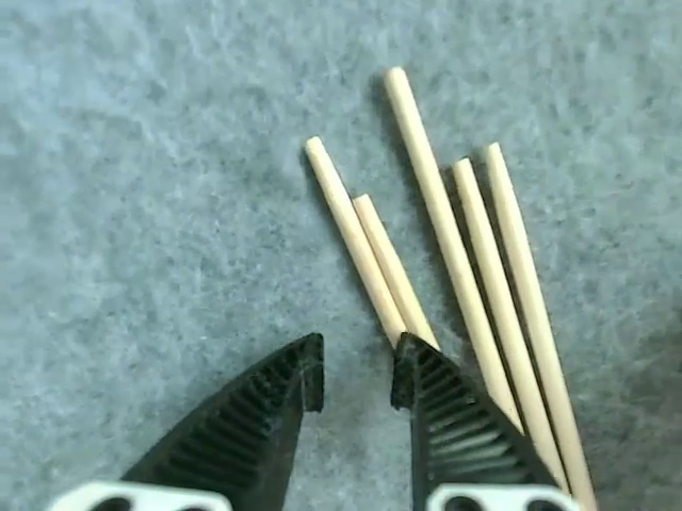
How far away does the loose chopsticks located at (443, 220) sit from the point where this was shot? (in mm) Estimated at 124mm.
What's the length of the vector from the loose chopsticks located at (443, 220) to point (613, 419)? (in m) Approximately 0.080m.
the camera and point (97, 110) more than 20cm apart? no
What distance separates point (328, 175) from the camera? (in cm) Somewhere near 12.0cm.
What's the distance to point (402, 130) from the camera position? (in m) Looks like 0.122m.
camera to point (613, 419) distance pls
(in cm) Roughly 14.1cm from the viewpoint.
